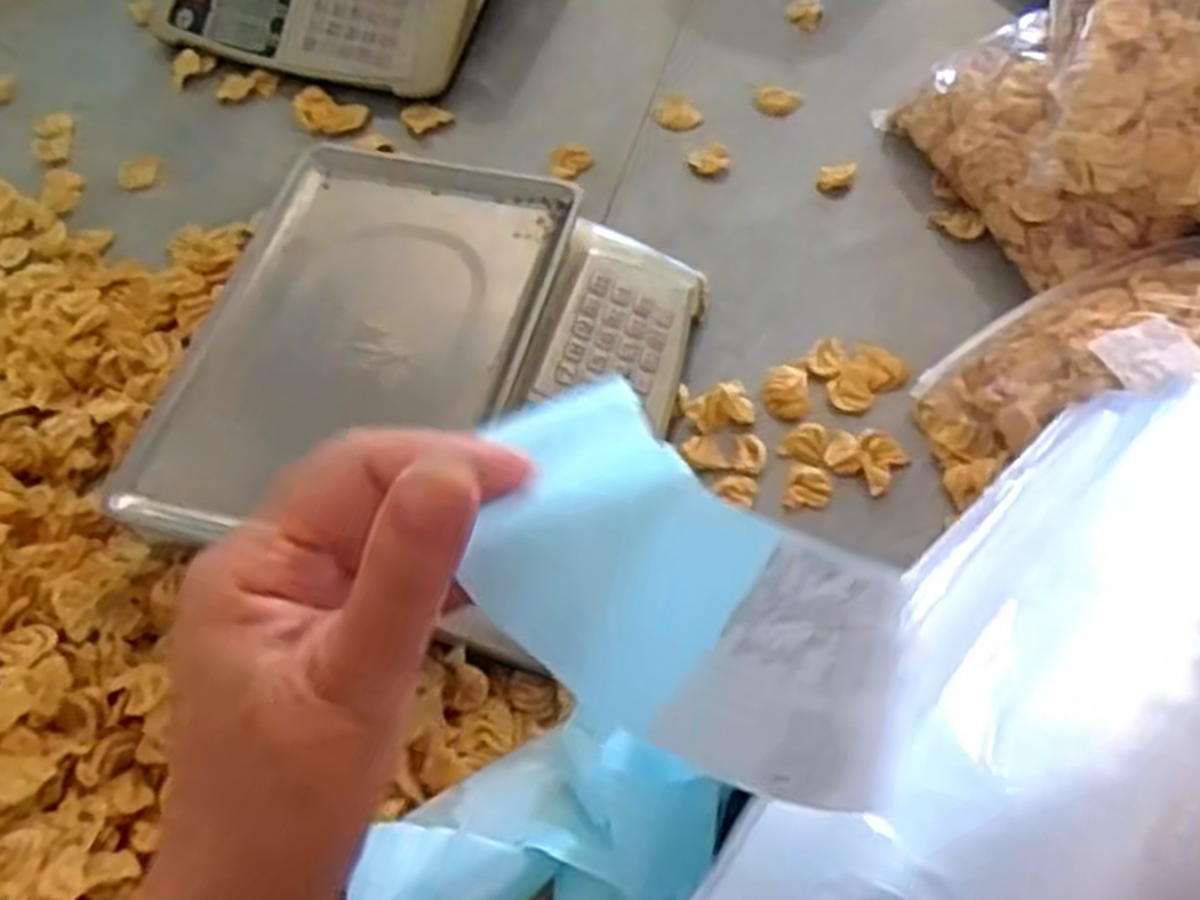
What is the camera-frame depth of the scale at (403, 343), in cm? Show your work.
Edge pixels: (127, 449), (705, 313)
Actual size across the line of sight: about 45.1 cm
Apparent size = sqrt((705 - 127)^2 + (449 - 313)^2) = 594 px
Focal length: about 1070 px
Distance from the camera = focal length * actual size / apparent size = 1070 * 45.1 / 594 = 81.2 cm
